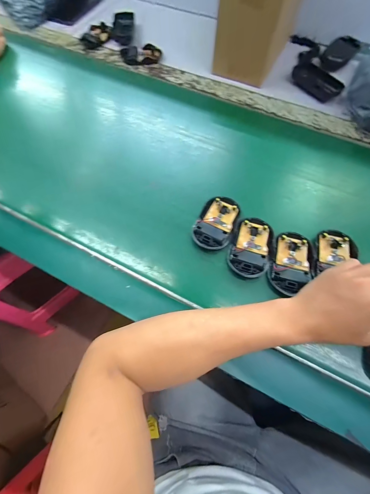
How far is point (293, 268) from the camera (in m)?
0.33
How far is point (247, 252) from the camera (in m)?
0.34
